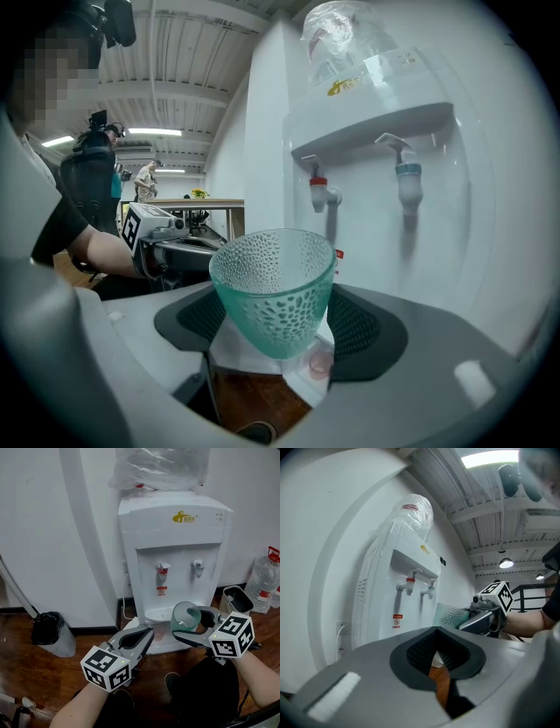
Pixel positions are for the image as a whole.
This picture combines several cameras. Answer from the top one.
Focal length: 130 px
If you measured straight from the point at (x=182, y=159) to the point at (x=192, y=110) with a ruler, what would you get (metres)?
2.556 metres
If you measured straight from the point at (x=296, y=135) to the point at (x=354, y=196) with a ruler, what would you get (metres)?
0.149 metres
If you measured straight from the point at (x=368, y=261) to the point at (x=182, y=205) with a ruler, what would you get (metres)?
1.300 metres
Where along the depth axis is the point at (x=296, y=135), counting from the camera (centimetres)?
21.7 centimetres
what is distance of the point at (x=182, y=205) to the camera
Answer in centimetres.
100.3 centimetres
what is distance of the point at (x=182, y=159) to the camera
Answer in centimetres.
405.7 centimetres
